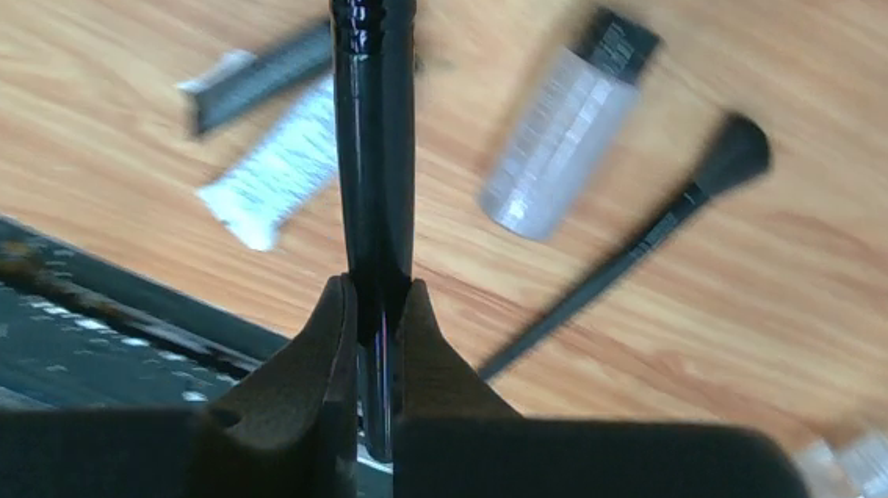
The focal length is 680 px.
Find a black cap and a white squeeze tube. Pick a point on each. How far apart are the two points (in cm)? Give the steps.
Black cap: at (616, 46), depth ≈ 24.0 cm
White squeeze tube: at (284, 171), depth ≈ 28.0 cm
Offset in the image plane ≈ 13.3 cm
Depth offset = 28.0 − 24.0 = 4.0 cm
Distance = √(offset in the image plane² + depth offset²) = √(13.3² + 4.0²) = 13.9 cm
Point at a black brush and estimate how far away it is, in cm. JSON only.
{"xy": [735, 163], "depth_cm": 27.6}
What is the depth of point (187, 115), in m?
0.290
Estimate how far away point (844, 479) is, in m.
0.327
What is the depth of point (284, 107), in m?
0.287
